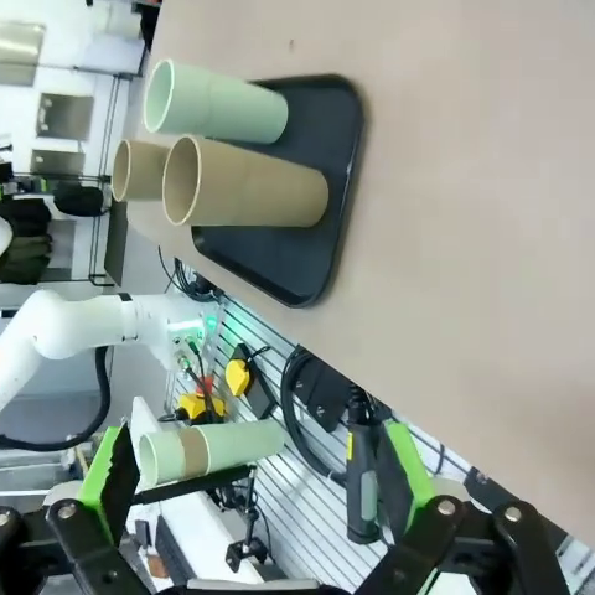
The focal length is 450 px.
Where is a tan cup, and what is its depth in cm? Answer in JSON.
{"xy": [218, 182], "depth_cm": 38.2}
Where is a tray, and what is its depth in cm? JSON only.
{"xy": [286, 260], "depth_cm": 53.2}
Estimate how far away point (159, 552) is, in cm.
115.3
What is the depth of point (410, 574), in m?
0.07
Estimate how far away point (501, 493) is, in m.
0.41
